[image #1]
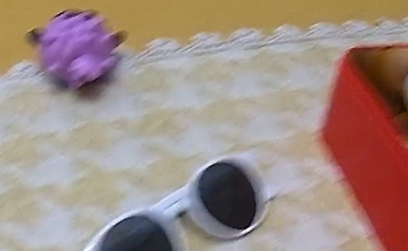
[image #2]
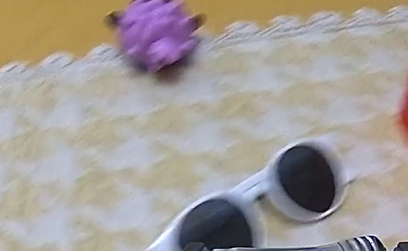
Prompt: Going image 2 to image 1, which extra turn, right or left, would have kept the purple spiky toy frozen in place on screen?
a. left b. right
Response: a

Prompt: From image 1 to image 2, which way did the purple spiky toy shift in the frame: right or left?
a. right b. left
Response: a

